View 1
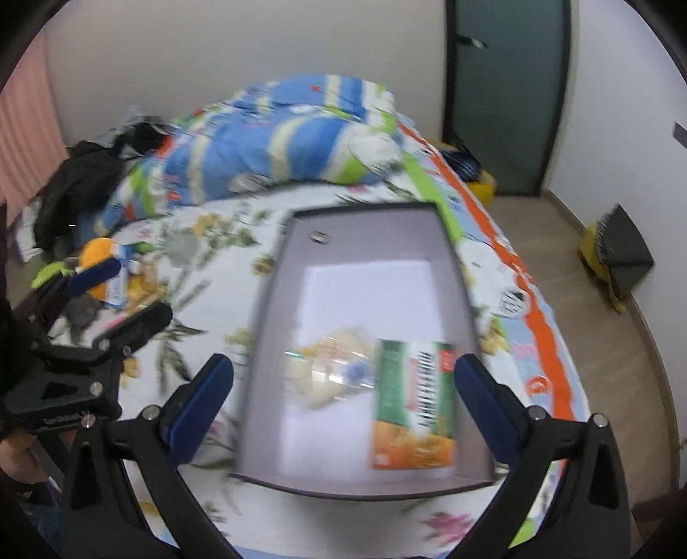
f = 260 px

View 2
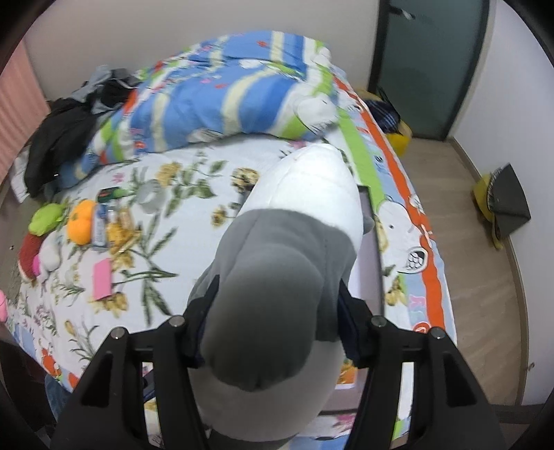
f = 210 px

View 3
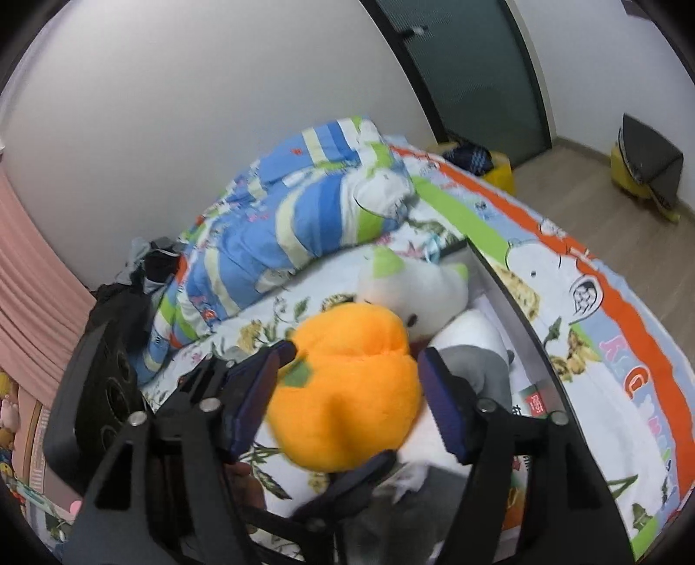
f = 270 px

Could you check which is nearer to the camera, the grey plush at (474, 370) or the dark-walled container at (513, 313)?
the grey plush

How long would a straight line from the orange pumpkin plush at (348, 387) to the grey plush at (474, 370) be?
around 3.5 inches

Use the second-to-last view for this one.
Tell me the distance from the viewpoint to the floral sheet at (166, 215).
around 18.5 inches

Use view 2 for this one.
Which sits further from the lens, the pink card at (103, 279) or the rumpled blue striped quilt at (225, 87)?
the rumpled blue striped quilt

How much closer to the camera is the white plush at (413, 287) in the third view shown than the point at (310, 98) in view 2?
9.8 inches

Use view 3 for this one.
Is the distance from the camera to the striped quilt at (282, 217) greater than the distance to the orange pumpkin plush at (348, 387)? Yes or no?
yes

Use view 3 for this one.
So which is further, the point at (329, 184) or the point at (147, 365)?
the point at (147, 365)

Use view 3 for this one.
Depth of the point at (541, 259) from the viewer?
around 13.4 inches

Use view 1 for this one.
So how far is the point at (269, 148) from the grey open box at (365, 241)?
around 13.1 inches

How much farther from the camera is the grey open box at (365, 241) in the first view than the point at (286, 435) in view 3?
9.1 inches

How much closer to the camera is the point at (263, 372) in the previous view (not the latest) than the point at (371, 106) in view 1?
31.4 inches

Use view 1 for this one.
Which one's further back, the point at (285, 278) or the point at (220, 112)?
the point at (220, 112)

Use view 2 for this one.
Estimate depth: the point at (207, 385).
around 2.6 inches

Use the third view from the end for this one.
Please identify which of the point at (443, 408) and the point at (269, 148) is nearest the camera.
the point at (443, 408)

